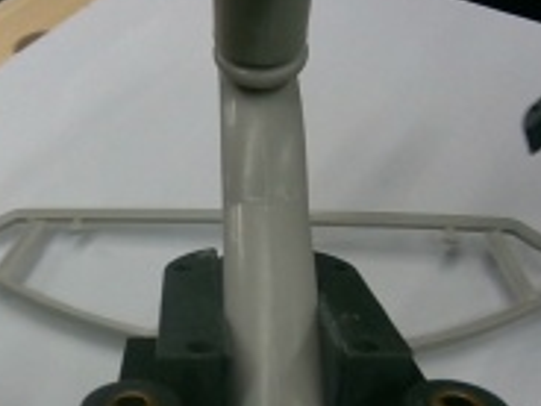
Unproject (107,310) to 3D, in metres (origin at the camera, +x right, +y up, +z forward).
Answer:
(-0.096, -0.063, 0.362)

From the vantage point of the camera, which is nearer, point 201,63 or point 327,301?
point 327,301

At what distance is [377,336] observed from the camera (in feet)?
0.275

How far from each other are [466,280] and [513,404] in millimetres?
81

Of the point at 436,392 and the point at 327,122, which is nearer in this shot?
the point at 436,392

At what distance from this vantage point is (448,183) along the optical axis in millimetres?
455

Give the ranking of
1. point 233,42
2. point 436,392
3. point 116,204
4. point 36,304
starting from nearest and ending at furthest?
1. point 436,392
2. point 233,42
3. point 36,304
4. point 116,204

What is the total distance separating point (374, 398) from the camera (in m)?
0.079

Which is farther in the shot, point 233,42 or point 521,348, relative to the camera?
point 521,348

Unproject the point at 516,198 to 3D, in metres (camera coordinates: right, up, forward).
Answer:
(0.164, 0.002, 0.452)

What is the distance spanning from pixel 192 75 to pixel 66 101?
0.335 ft

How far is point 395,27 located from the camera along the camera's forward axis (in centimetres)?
57.9

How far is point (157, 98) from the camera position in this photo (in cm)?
49.3

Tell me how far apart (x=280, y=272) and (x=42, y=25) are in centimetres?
55.4

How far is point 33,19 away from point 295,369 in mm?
578

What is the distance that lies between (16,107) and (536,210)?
37.7cm

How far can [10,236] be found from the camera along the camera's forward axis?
0.391m

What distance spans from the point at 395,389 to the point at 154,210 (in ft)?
1.092

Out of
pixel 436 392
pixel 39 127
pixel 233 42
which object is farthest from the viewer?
pixel 39 127

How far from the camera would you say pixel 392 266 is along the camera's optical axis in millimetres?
403

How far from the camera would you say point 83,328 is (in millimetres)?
351

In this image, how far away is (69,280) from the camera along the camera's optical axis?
1.224 feet

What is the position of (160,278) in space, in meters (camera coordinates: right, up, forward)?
(-0.067, -0.046, 0.381)
